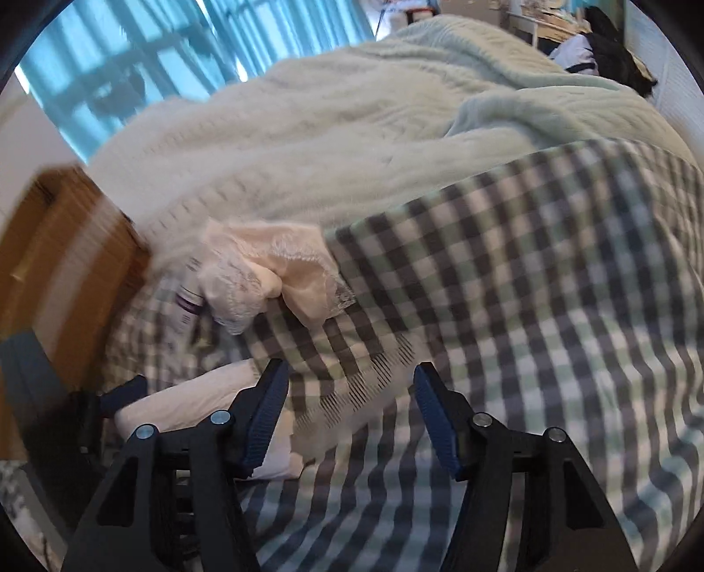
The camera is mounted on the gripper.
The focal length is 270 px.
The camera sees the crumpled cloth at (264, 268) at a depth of one hundred eleven millimetres.
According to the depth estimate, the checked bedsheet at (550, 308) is one hundred eleven millimetres from the camera.
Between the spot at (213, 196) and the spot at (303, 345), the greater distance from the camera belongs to the spot at (213, 196).
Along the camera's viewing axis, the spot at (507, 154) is one hundred fourteen millimetres out.
